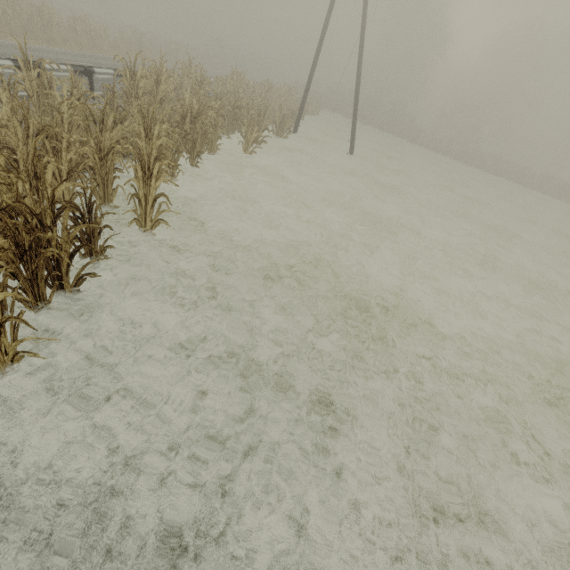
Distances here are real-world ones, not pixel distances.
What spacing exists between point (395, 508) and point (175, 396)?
277cm

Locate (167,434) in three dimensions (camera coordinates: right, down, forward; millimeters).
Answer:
(-1247, 1589, 3035)

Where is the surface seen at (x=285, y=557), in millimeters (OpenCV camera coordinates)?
(4, 2441, 2549)

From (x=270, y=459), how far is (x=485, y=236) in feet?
46.5

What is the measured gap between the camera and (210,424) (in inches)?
128

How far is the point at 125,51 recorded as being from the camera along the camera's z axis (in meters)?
23.8

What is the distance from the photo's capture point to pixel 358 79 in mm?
15359

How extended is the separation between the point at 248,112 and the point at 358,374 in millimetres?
12102

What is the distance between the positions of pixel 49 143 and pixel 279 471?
592 cm

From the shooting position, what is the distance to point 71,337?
11.6ft

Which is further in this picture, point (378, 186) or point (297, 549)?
point (378, 186)

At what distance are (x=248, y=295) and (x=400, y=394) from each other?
2.97 metres

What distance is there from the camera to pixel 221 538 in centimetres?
252

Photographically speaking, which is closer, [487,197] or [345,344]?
[345,344]

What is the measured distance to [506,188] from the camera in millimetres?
28641

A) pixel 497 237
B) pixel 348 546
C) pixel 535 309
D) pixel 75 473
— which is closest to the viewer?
pixel 75 473

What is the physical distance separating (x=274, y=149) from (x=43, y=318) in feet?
43.9

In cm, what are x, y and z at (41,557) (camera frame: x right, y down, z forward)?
(-183, 205, 214)

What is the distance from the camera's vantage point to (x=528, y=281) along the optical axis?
32.8 feet

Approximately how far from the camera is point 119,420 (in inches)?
118

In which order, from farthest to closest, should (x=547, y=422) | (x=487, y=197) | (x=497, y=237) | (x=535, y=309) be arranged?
(x=487, y=197)
(x=497, y=237)
(x=535, y=309)
(x=547, y=422)

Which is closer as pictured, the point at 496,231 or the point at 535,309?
the point at 535,309

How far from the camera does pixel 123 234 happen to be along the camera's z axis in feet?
17.9
